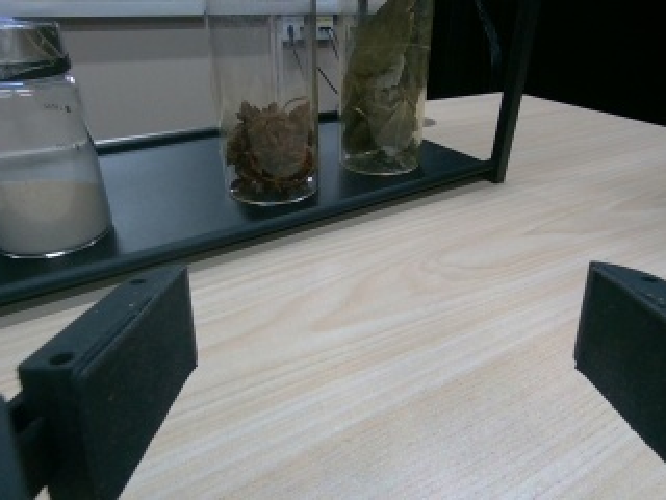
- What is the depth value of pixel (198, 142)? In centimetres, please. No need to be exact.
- 41cm
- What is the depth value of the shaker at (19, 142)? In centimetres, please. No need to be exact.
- 21cm
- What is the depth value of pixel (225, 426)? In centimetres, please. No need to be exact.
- 16cm
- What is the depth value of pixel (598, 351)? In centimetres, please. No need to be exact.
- 9cm
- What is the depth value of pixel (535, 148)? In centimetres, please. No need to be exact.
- 43cm
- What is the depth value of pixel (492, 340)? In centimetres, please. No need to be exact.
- 19cm
